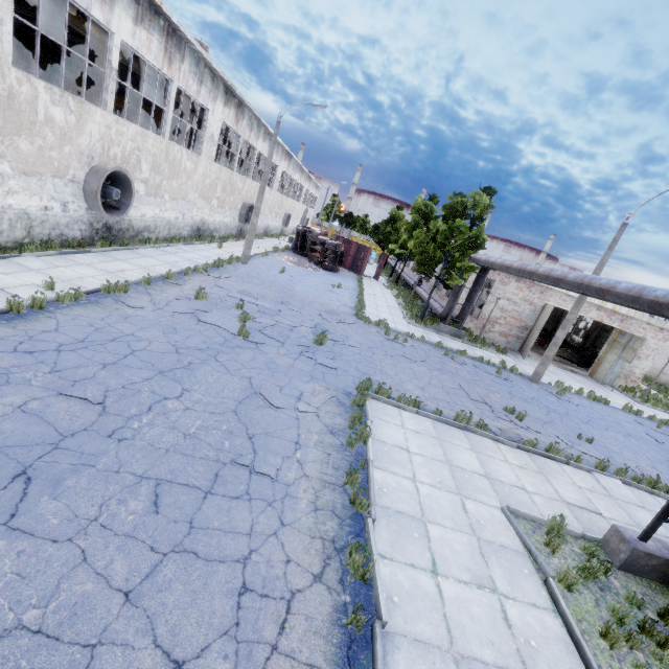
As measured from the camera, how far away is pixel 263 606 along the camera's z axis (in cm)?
393

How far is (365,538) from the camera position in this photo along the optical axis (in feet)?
17.3

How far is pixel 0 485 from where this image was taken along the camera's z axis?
4219 millimetres

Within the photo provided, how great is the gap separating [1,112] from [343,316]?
46.1 feet

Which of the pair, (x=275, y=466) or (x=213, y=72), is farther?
(x=213, y=72)

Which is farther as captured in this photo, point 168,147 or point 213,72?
point 213,72

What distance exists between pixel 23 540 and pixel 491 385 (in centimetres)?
1543

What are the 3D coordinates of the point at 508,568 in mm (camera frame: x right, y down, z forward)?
(2945, 3953, 5660)

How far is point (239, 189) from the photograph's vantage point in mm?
28781

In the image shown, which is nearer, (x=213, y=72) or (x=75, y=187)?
(x=75, y=187)

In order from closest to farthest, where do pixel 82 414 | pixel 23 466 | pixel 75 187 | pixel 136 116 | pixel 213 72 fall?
pixel 23 466 < pixel 82 414 < pixel 75 187 < pixel 213 72 < pixel 136 116

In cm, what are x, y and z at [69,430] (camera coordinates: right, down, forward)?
(-423, 153, 534)

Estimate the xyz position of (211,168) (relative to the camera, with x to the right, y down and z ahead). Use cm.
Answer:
(-836, -1128, 2278)

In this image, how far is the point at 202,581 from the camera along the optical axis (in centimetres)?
396

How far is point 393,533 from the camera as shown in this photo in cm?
554

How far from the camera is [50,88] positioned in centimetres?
1078

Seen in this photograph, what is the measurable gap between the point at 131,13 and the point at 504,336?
85.8ft

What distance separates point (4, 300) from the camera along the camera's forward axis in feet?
27.1

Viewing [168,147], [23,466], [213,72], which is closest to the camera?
[23,466]

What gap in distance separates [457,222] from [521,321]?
8911mm

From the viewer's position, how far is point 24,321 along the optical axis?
25.3 feet

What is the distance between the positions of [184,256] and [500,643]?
63.7 feet

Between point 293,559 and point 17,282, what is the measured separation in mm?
10440
